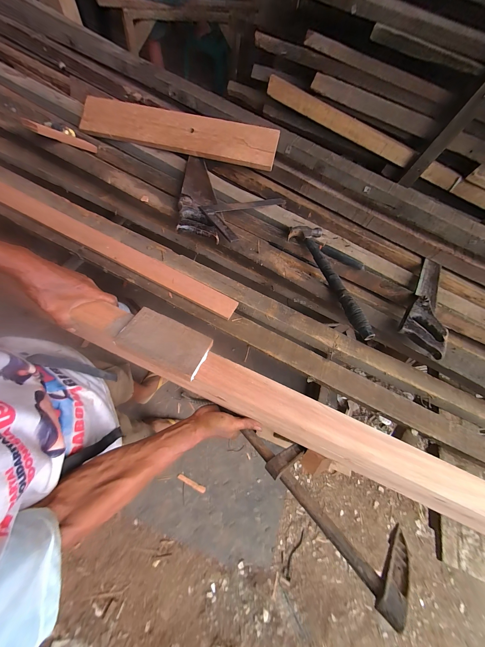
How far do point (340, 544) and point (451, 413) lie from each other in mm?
428

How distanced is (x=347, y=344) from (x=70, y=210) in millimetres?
790

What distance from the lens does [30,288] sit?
33.2 cm

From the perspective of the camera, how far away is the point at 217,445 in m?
1.13

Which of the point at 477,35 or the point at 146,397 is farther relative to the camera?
the point at 146,397

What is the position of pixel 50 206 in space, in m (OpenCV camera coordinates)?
(-0.491, -0.300, 0.554)

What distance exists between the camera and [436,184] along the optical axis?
0.85 metres

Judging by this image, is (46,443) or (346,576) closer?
(46,443)

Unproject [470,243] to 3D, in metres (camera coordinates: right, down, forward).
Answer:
(0.551, -0.194, 0.523)

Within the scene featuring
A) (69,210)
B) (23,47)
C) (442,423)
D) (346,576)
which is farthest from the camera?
(346,576)

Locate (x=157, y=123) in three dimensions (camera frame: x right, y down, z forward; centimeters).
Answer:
(-24.6, -57.6, 62.4)

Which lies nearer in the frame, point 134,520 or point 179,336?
point 179,336

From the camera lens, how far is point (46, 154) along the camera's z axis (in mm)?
619

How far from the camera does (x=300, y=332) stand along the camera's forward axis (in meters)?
0.53

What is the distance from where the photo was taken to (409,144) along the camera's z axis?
0.81 metres

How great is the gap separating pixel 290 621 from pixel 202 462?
2.347ft

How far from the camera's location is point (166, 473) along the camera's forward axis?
104.5 cm

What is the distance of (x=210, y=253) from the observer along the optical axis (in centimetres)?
59.4

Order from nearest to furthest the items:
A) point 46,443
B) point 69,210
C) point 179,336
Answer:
point 46,443 → point 179,336 → point 69,210

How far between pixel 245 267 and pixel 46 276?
39.8 centimetres

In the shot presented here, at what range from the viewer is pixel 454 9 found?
1.845 feet

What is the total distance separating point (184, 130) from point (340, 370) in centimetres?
77.8

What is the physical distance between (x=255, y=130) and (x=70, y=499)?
874 millimetres
